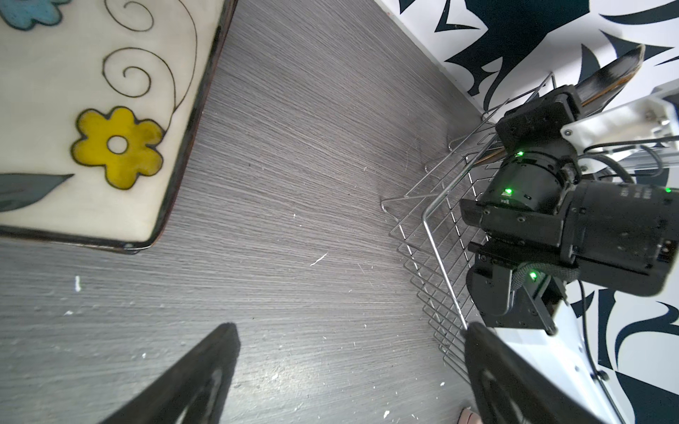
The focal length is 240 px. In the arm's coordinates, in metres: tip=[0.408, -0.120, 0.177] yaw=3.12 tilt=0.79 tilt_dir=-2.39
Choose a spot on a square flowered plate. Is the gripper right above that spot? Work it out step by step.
Square flowered plate: pixel (107, 66)
Spot straight below the gripper: (244, 269)
Error right in the image ≈ -0.095 m
Error up in the image ≈ 0.141 m
Image right, in the arm's axes = (cos(yaw), sin(yaw)) = (cos(3.12), sin(3.12)) = (-1.000, 0.022)
Image up, in the arm's axes = (-sin(yaw), cos(yaw)) = (-0.022, -1.000)
Move = error right × image right + error up × image up = -0.095 × (-1.000, 0.022) + 0.141 × (-0.022, -1.000) = (0.092, -0.143) m
New position = tip + move = (0.408, -0.120) + (0.092, -0.143) = (0.500, -0.263) m
Distance to move = √(0.092² + (-0.143)²) = 0.170 m
Lined up (within 0.02 m)? 0.170 ≥ 0.02, so no
